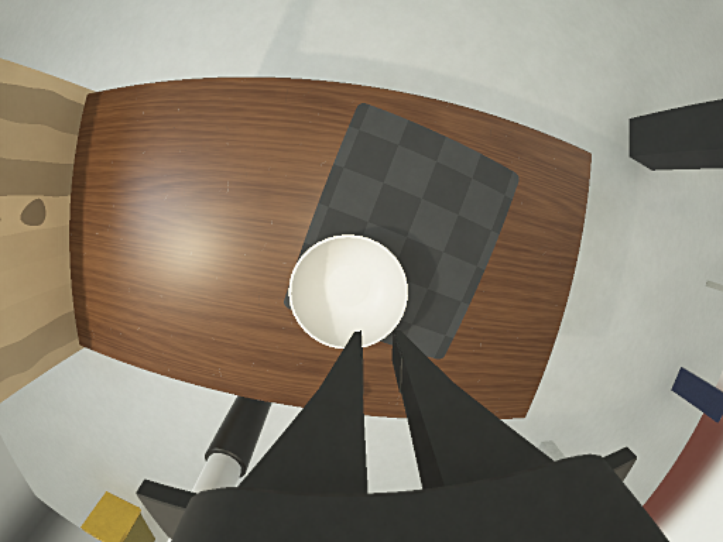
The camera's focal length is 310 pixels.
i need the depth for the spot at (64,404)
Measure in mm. 1434 mm
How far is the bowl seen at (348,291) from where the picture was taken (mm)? 435 mm
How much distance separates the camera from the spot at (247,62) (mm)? 1089 mm
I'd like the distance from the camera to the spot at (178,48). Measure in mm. 1044 mm
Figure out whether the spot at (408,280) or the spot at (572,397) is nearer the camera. the spot at (408,280)
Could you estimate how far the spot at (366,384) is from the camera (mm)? 472 mm
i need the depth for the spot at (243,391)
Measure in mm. 471 mm
